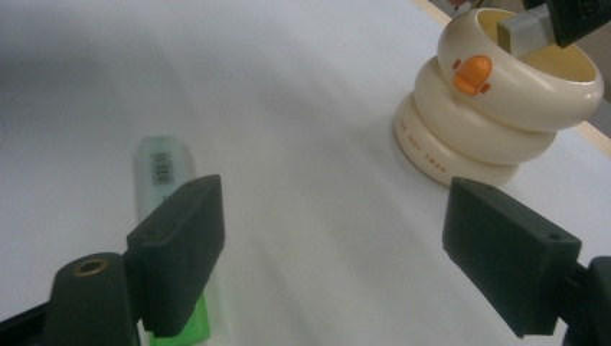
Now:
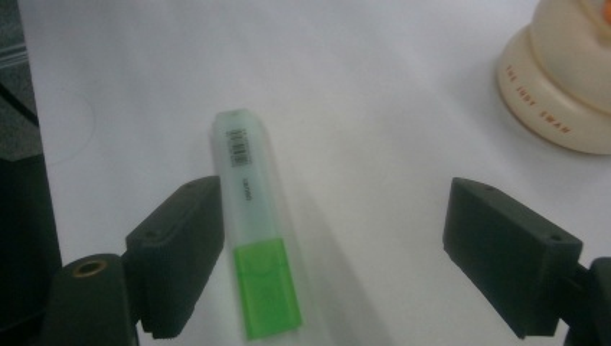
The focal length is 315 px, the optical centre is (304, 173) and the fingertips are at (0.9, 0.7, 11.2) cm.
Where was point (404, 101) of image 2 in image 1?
[317, 140]
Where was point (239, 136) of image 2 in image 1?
[164, 158]
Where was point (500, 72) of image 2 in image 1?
[396, 123]
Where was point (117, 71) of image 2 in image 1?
[39, 93]
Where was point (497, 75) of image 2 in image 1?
[394, 125]
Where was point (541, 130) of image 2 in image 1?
[426, 169]
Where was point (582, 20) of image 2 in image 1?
[444, 87]
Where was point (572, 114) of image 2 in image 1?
[447, 157]
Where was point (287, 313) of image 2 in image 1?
[196, 327]
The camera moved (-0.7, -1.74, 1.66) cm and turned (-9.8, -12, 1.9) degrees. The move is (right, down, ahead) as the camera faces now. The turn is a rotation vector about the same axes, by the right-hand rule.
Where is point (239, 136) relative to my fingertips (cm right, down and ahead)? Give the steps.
Same point in image 1: (164, 158)
Lens distortion: small
Without the rotation = (164, 158) rotated by (9.8, 12, -1.9) degrees = (234, 109)
Shift in y = 109 − 136 = -27 px
Pixels from centre = 109 − 173 = -64 px
Depth = (focal length × move down − pixels from centre × move ahead) ÷ shift = (315 × (-1.74) − (-64) × 1.66) ÷ (-27) = (-548.1 − (-106.24)) ÷ (-27) = -441.86 ÷ (-27) = 16.4 cm
Right of the camera = (x − centre x) × depth ÷ focal length = (239 − 304) × 16.4 ÷ 315 = -3.4 cm
Down from the camera = (y − centre y) × depth ÷ focal length = (136 − 173) × 16.4 ÷ 315 = -1.9 cm
From the fingertips = (right, down, depth) − fingertips = (-3.4, -1.9, 16.4) − (0.9, 0.7, 11.2) = (-4.3, -2.6, 5.2) cm
If I closed now, would that point be between the fingertips? no
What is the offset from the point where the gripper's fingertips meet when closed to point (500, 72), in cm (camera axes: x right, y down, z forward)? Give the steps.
Same point in image 1: (396, 123)
Lens distortion: small, but there's too little parallax to triangulate reliably
Estimated depth ≈ 20.4 cm
Right of the camera = (x − centre x) × depth ÷ focal length = (500 − 304) × 20.4 ÷ 315 = 12.7 cm
Down from the camera = (y − centre y) × depth ÷ focal length = (72 − 173) × 20.4 ÷ 315 = -6.5 cm
From the fingertips = (right, down, depth) − fingertips = (12.7, -6.5, 20.4) − (0.9, 0.7, 11.2) = (11.8, -7.2, 9.2) cm
If I closed now, would that point be between the fingertips? no
